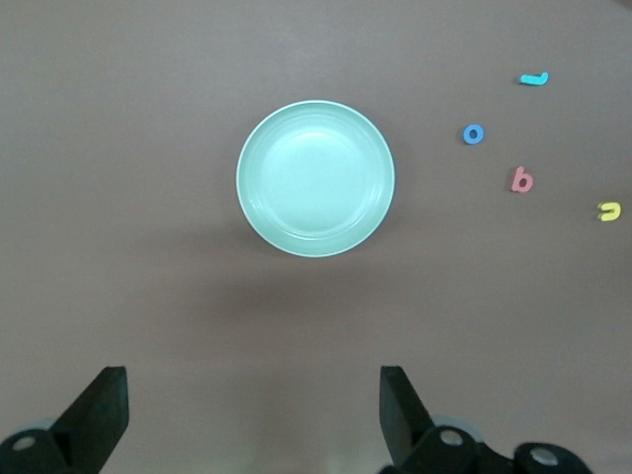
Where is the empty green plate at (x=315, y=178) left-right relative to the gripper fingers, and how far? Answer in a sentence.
The lateral shift required before the jaws line up with the empty green plate at (x=315, y=178) is 5cm to the right.
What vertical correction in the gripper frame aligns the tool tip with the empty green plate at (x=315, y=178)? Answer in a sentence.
The TCP, moving up or down in the tool frame to center on the empty green plate at (x=315, y=178), needs to go 7cm up.
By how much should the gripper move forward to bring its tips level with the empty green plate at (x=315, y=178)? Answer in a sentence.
The forward distance from the fingertips along the tool axis to the empty green plate at (x=315, y=178) is 40cm.
